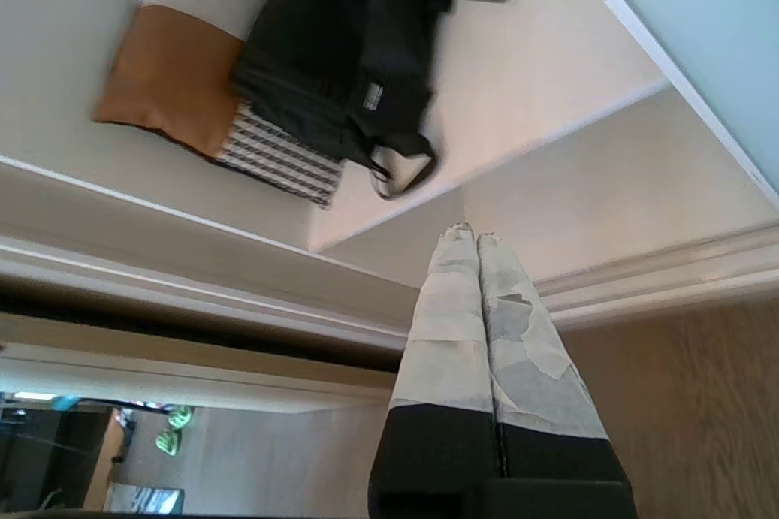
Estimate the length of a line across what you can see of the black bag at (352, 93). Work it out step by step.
Real size ≈ 31.6 cm
Edge pixels: (232, 84), (429, 100)
Apparent size = √((429 − 232)² + (100 − 84)²) = 198 px
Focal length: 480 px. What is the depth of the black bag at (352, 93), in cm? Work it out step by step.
Distance from the camera = focal length × real size / apparent size = 480 × 31.6 / 198 = 76.6 cm
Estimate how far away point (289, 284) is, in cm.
96.4
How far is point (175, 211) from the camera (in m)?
0.826
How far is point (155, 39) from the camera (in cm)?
73.3
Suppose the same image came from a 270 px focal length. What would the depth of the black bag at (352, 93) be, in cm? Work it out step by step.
Distance from the camera = focal length × real size / apparent size = 270 × 31.6 / 198 = 43.1 cm
